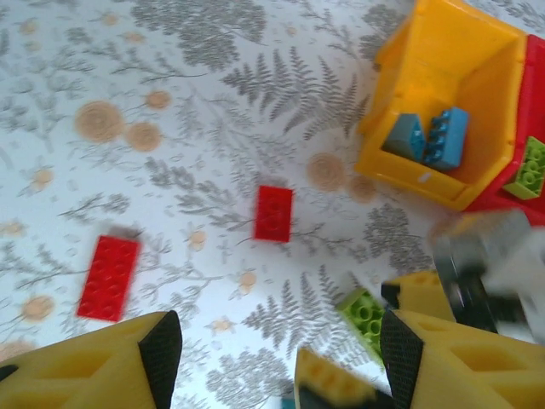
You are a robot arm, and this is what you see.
Prompt: Fingertips: closer than 40 cm to the yellow bin at (400, 170)?
Response: Yes.

